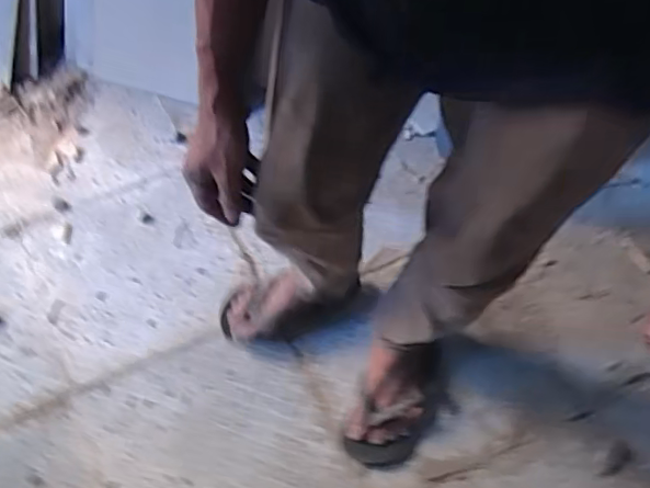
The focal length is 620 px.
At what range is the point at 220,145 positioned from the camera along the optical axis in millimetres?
611

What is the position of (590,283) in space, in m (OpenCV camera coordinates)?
(0.471, 0.077, 1.216)

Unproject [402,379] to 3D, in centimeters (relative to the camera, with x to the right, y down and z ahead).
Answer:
(12.0, 22.3, 103.0)

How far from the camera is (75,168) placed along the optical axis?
1292 millimetres

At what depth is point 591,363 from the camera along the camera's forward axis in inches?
44.45

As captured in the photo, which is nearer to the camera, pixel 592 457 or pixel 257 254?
pixel 592 457

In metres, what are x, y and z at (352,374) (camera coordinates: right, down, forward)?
(0.041, 0.226, 1.073)

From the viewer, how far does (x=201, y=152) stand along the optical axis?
0.624 m

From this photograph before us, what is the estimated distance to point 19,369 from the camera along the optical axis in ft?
3.423

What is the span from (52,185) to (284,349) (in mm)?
611

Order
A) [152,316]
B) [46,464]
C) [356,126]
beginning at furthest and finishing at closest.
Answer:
[152,316] > [46,464] > [356,126]

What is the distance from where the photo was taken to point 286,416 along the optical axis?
103.8 centimetres

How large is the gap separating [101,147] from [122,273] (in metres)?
0.333

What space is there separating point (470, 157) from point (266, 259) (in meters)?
0.626

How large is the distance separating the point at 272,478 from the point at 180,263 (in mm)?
442

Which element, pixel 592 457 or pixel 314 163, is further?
pixel 592 457

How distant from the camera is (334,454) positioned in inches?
39.59

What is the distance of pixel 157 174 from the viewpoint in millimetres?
1293

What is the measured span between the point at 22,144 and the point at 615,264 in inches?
48.38

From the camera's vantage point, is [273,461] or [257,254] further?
[257,254]

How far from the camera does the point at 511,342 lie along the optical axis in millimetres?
1143

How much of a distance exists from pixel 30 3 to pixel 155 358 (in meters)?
0.891

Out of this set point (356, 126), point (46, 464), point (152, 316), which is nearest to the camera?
point (356, 126)
